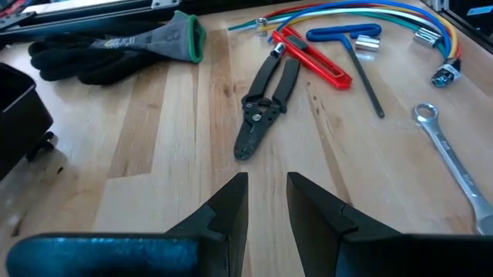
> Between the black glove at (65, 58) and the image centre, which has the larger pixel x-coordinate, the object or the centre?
The centre
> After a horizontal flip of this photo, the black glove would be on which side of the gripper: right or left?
Right
